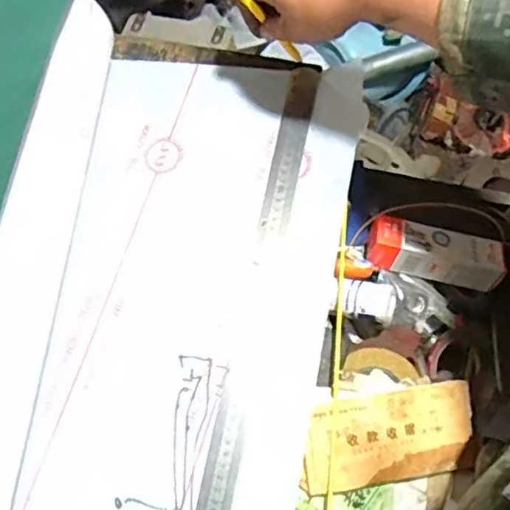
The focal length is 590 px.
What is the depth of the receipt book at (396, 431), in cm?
57.9
